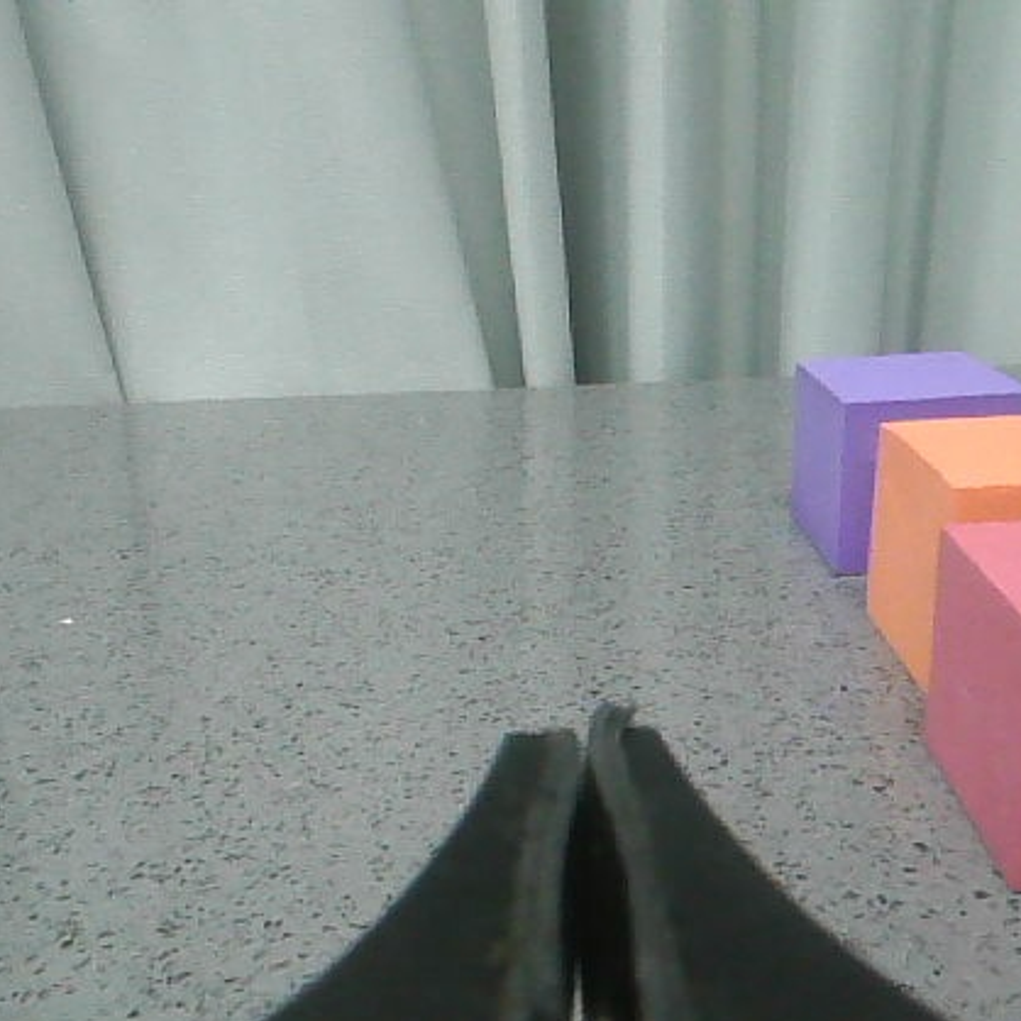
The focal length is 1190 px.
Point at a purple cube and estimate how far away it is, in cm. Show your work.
Pixel: (851, 396)
Opposite edges: (791, 506), (952, 352)
Size in pixels = sqrt((952 - 791)**2 + (506 - 352)**2) = 223 px
Physical size ~ 7.8 cm
Distance from the camera = focal length * physical size / size in pixels = 1190 * 7.8 / 223 = 41.6 cm
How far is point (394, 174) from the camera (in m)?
0.596
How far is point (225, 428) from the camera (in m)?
0.591
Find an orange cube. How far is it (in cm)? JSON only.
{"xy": [992, 465], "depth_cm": 30.7}
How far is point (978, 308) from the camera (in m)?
0.649
